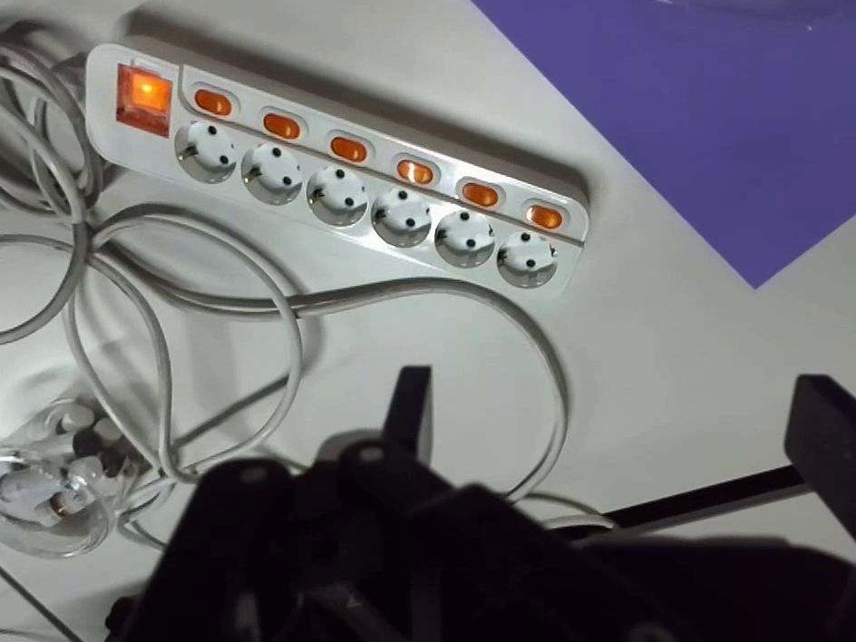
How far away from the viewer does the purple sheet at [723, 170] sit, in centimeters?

43.2

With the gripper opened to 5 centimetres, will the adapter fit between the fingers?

no

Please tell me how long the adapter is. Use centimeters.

31.3

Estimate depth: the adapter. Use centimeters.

40.4

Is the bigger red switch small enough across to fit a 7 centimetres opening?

yes

